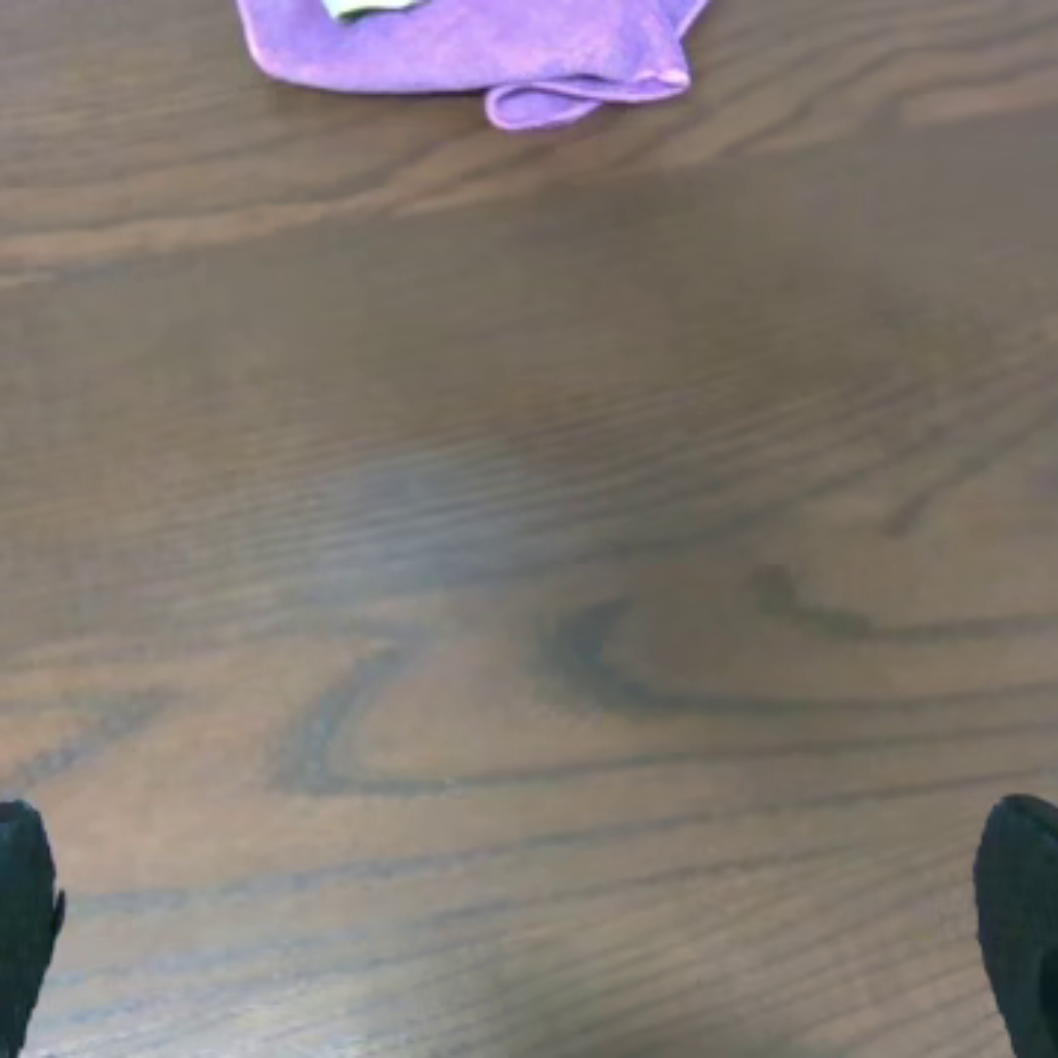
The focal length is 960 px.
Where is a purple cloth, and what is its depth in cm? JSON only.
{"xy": [562, 57], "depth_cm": 37.9}
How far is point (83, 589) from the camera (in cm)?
33.2
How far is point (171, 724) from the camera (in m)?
0.315
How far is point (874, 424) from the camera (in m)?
0.358
